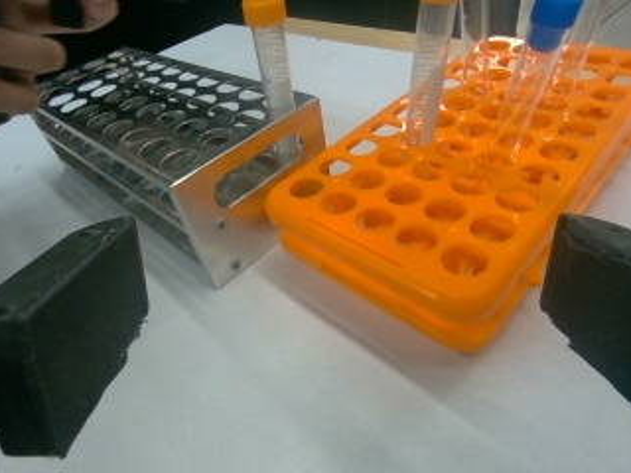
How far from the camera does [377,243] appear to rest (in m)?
0.18

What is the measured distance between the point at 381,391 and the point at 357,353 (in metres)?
0.02

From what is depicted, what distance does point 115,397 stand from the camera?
0.668 feet

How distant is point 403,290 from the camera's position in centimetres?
17.5

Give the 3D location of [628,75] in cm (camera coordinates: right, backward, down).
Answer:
(18.9, -25.8, -9.7)

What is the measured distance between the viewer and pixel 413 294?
0.17m

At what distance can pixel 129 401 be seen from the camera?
0.661ft

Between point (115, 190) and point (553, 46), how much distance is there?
0.903ft

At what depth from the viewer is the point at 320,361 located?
0.661 feet

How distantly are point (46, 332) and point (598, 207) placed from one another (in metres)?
0.27

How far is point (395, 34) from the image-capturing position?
56.1 cm

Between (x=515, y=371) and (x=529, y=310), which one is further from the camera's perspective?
(x=529, y=310)

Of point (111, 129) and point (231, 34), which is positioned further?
point (231, 34)

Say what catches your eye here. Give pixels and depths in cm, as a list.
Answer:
- orange rack (490,198): 19.4 cm

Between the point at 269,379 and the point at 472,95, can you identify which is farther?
the point at 472,95

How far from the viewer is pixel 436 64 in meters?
0.20

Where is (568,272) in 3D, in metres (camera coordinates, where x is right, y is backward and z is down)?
(0.046, -0.077, 0.007)

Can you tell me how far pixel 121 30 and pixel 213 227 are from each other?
564mm
